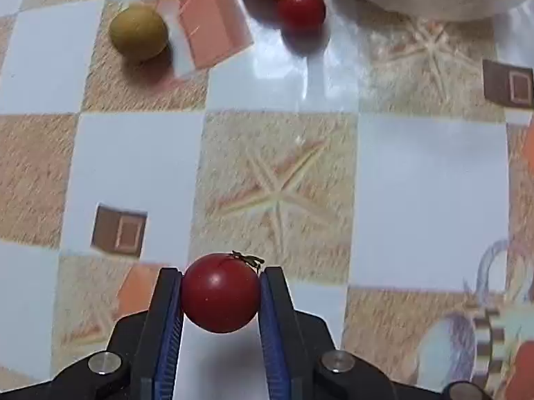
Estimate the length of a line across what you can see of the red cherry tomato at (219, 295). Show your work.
Actual size ≈ 2.3 cm
Opposite edges: (217, 334), (223, 253)
Apparent size = sqrt((223 - 217)^2 + (334 - 253)^2) = 81 px
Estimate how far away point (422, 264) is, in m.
0.14
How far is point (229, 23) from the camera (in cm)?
18.5
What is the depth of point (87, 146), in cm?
19.4
